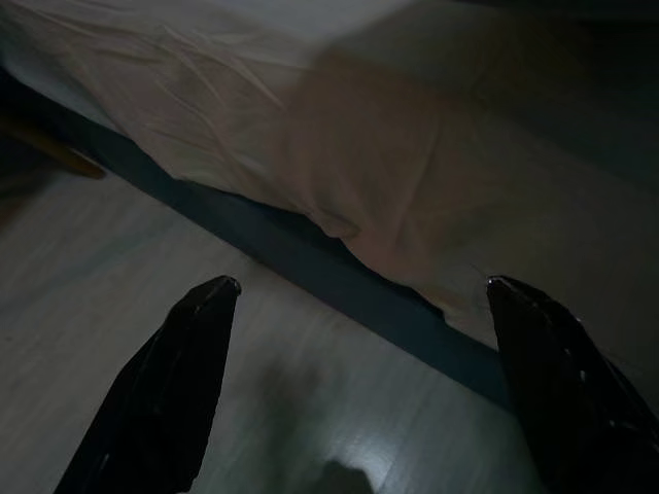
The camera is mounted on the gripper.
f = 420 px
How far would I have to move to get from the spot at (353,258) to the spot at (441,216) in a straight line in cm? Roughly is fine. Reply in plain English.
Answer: The spot at (353,258) and the spot at (441,216) are 17 cm apart.
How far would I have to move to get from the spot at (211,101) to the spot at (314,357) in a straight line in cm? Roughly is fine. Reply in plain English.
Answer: The spot at (211,101) and the spot at (314,357) are 39 cm apart.
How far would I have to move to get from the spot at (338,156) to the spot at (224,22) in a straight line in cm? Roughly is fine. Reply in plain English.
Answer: The spot at (338,156) and the spot at (224,22) are 14 cm apart.
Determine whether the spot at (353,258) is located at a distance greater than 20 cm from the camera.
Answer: yes
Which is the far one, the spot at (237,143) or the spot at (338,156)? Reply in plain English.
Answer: Out of the spot at (237,143) and the spot at (338,156), the one further from the camera is the spot at (237,143).
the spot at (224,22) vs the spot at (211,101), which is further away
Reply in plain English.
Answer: Checking the spot at (224,22) against the spot at (211,101), the farther from the camera turns out to be the spot at (211,101).
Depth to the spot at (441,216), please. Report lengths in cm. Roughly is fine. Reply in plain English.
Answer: The distance from the camera to the spot at (441,216) is 32 cm.
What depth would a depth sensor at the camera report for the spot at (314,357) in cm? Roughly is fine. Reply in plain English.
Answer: The depth of the spot at (314,357) is 62 cm.
